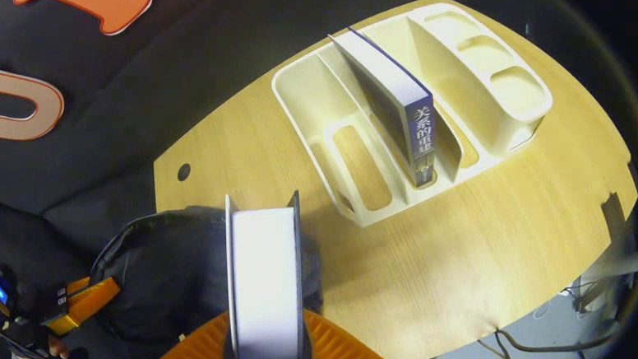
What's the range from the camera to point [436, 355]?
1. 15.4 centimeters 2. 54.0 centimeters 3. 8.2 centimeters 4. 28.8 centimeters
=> 4
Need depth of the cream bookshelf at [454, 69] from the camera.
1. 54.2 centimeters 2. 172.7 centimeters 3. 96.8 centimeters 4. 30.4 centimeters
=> 4
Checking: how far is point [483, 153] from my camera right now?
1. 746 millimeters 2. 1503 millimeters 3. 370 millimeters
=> 3
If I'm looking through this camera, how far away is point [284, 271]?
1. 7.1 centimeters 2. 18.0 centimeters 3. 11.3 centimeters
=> 3
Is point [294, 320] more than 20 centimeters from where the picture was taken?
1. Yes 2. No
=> 2
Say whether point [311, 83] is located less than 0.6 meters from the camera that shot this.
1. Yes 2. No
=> 1
